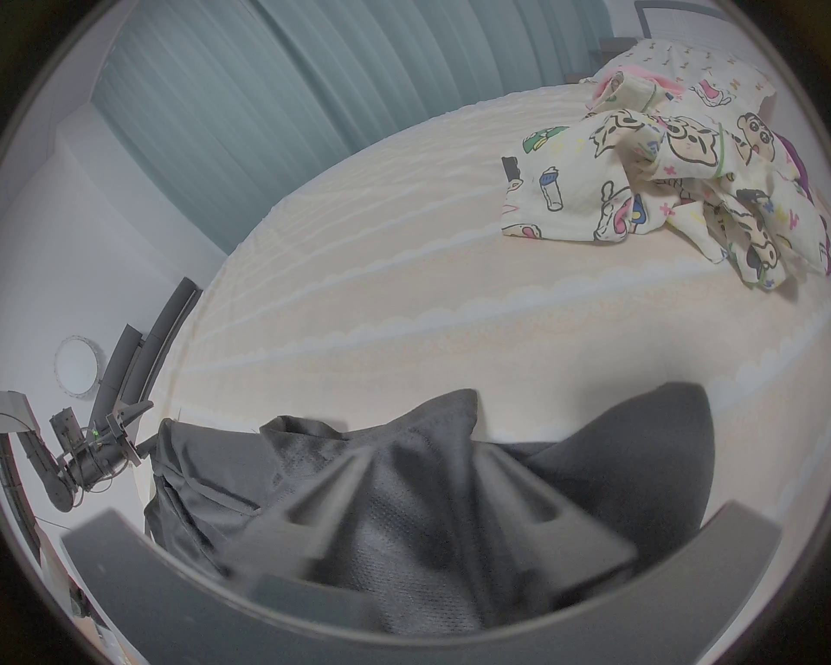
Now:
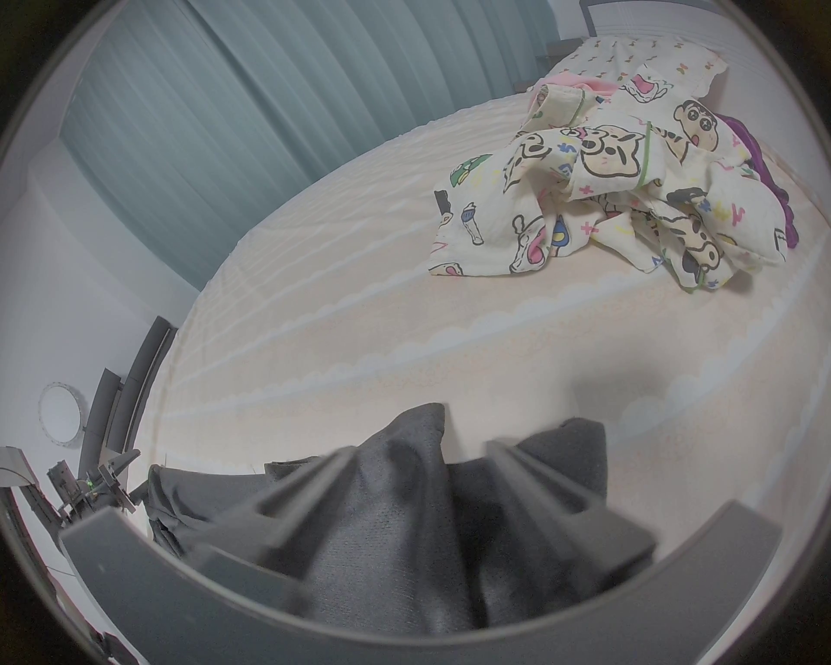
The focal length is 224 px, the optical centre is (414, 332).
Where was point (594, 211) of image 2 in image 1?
[670, 194]
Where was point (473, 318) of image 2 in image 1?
[555, 280]
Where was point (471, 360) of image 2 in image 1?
[556, 321]
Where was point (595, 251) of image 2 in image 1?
[669, 234]
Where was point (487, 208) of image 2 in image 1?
[573, 172]
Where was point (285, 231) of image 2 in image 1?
[326, 196]
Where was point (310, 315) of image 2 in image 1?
[359, 269]
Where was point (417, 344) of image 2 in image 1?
[492, 300]
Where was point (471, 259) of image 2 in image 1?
[549, 223]
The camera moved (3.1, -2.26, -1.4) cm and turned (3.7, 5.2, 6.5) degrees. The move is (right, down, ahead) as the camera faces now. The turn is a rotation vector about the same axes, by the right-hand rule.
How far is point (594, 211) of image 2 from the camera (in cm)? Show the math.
Match in image 1: (670, 194)
Lens distortion: too large to triangulate
Depth ~ 11.5 cm
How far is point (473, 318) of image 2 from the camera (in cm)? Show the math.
Match in image 1: (555, 280)
Lens distortion: too large to triangulate
Depth ~ 14.1 cm
